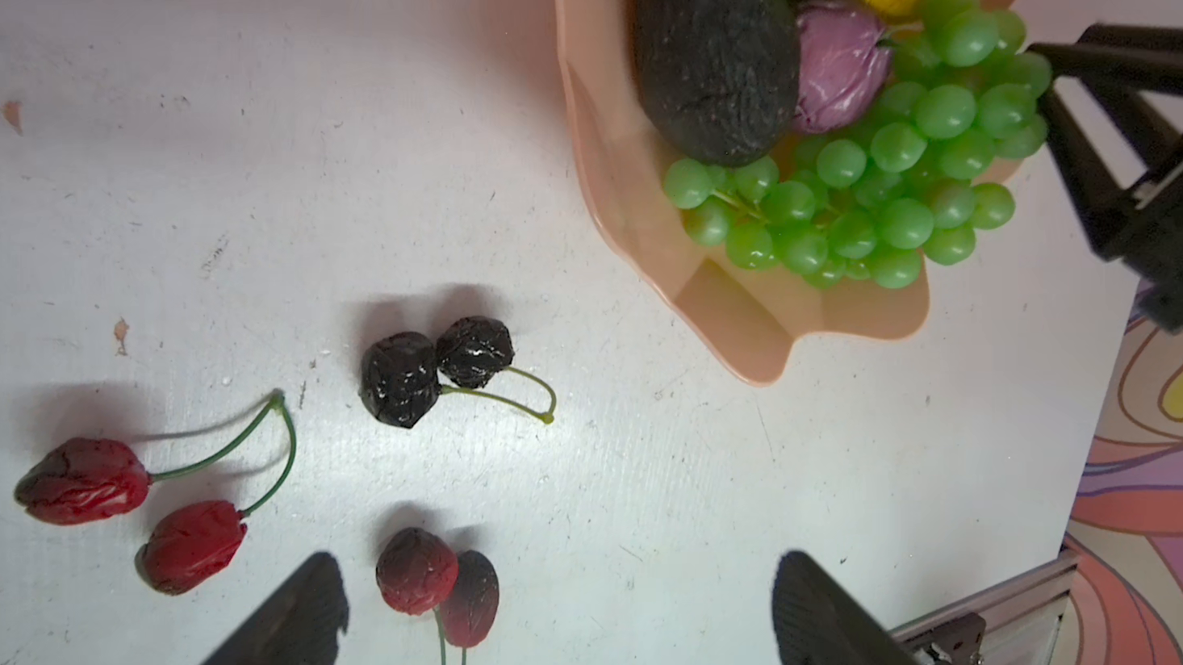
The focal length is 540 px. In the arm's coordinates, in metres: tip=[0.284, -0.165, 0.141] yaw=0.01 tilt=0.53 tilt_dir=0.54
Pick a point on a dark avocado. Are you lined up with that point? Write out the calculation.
Dark avocado: at (708, 30)
Where the gripper would land: (409, 374)
Error right in the image: about 0.094 m
Error up in the image: about 0.107 m
Image right, in the arm's axes = (cos(yaw), sin(yaw)) = (cos(0.01), sin(0.01)) = (1.000, 0.010)
Image up, in the arm's axes = (-sin(yaw), cos(yaw)) = (-0.010, 1.000)
Move = error right * image right + error up * image up = 0.094 * (1.000, 0.010) + 0.107 * (-0.010, 1.000) = (0.093, 0.108) m
New position = tip + move = (0.284, -0.165) + (0.093, 0.108) = (0.377, -0.057) m
Length of the move = sqrt(0.093^2 + 0.108^2) = 0.143 m
Lined up (within 0.02 m)? 0.143 >= 0.02, so no
